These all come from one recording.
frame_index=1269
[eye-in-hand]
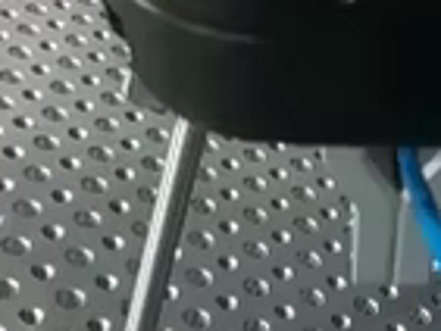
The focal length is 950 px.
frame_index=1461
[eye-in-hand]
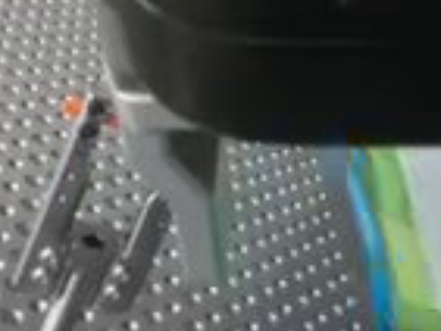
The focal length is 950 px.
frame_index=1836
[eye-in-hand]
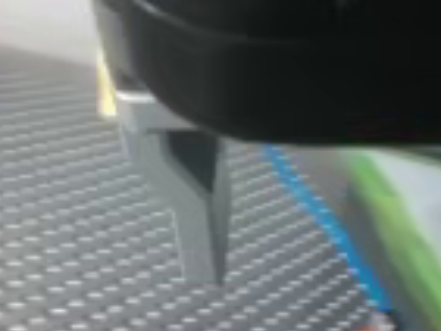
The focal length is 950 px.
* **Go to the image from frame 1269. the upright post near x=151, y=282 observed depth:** 9.4 in
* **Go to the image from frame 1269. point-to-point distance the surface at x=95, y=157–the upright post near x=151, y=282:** 5.3 in
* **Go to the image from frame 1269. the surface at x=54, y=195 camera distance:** 13.5 in
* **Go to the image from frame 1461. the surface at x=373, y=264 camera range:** 21.4 in
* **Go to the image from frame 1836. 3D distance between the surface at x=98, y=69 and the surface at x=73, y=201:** 10.5 in
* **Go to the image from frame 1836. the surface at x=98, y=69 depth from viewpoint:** 33.2 in
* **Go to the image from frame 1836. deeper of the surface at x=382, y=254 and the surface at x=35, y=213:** The surface at x=382, y=254
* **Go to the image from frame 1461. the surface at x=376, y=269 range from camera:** 21.1 in
